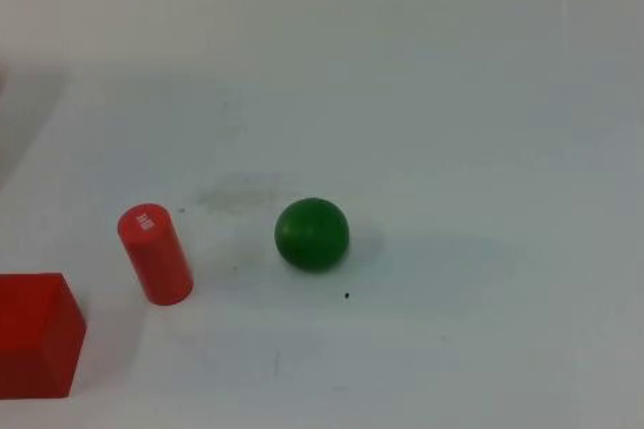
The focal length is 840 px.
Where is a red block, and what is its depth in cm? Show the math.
Location: (15, 335)
Edge pixels: (14, 274), (14, 397)
Span in pixels = 397 − 274 = 123 px
Real span ≈ 6.6 cm
Distance from the camera = focal length × real span / span in pixels = 840 × 6.6 / 123 = 45.1 cm
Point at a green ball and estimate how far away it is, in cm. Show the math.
Location: (310, 227)
Edge pixels: (274, 235), (348, 235)
Span in pixels = 348 − 274 = 74 px
Real span ≈ 4.3 cm
Distance from the camera = focal length × real span / span in pixels = 840 × 4.3 / 74 = 48.8 cm
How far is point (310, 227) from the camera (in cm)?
48.6
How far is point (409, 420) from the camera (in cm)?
44.1
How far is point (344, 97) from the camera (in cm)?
61.8
